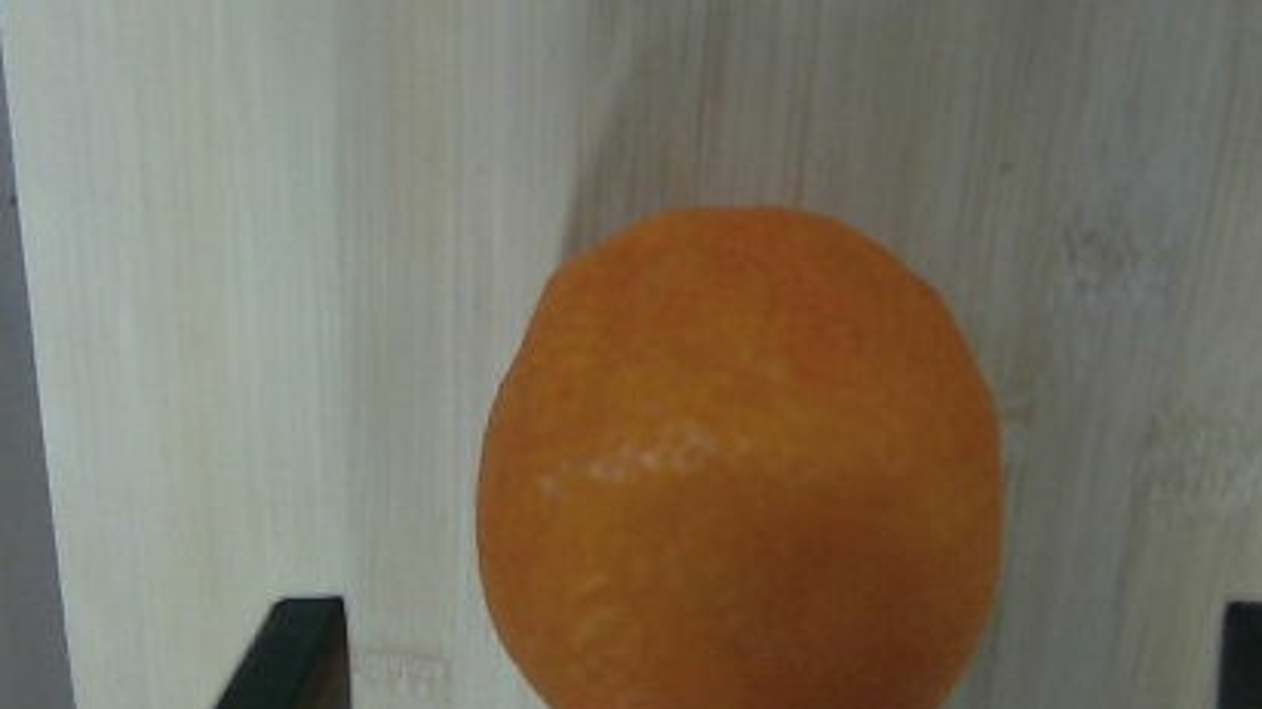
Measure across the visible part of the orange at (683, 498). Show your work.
Physical span ~ 6.7 cm
Edge pixels: (480, 498), (999, 498)
Span in pixels = 999 - 480 = 519 px
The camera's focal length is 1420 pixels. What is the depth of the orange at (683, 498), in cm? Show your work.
Distance = focal length * physical span / span in pixels = 1420 * 6.7 / 519 = 18.3 cm
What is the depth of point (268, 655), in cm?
13.2
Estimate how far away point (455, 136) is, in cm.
22.6
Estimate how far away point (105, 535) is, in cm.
25.9
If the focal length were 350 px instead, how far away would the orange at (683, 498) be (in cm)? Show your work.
Distance = focal length * physical span / span in pixels = 350 * 6.7 / 519 = 4.5 cm
